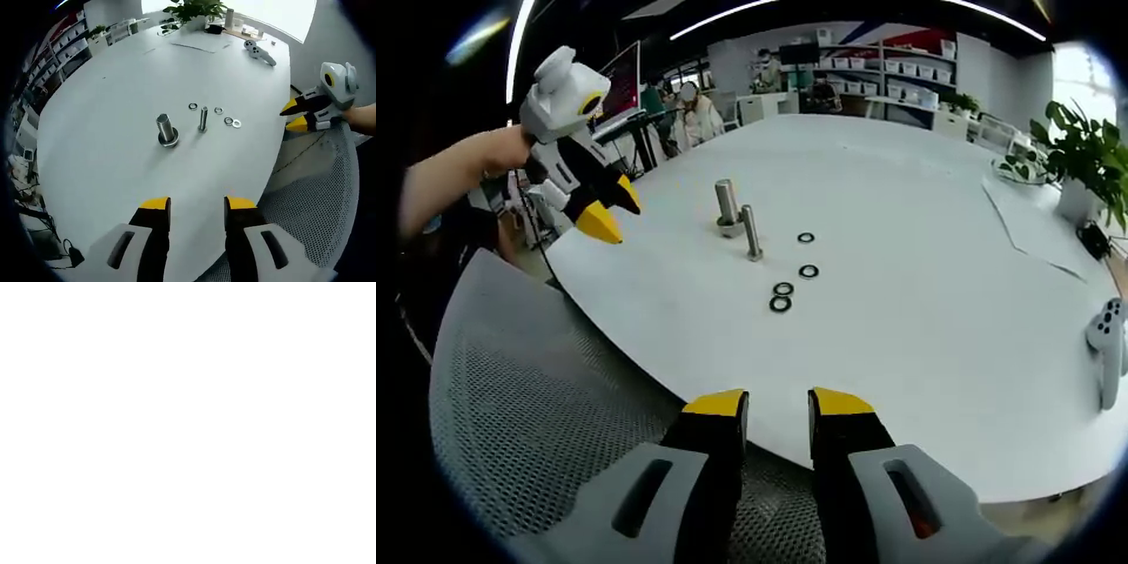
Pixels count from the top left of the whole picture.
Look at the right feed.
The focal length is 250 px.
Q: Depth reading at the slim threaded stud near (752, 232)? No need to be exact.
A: Approx. 0.24 meters.
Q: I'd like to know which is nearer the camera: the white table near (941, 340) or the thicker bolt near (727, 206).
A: The white table.
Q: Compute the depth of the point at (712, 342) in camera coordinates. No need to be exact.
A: Approx. 0.20 meters.
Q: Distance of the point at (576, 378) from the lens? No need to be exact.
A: Approx. 0.18 meters.
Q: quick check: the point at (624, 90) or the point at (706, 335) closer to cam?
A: The point at (706, 335).
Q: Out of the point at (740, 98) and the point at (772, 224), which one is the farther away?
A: The point at (740, 98).
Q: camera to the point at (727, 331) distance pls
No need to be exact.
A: Approx. 0.20 meters.
